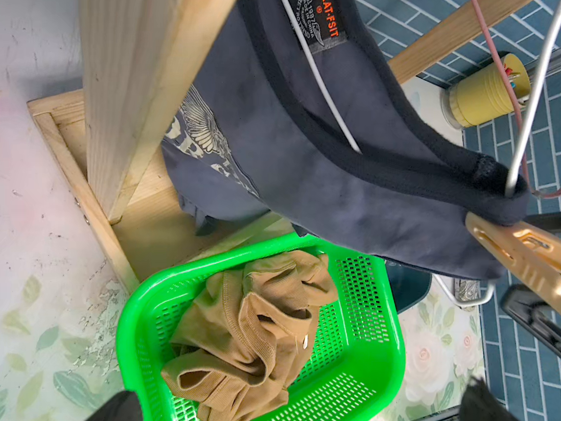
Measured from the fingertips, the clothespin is 14cm away.
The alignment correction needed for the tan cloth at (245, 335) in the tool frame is 6cm to the left and 21cm down.
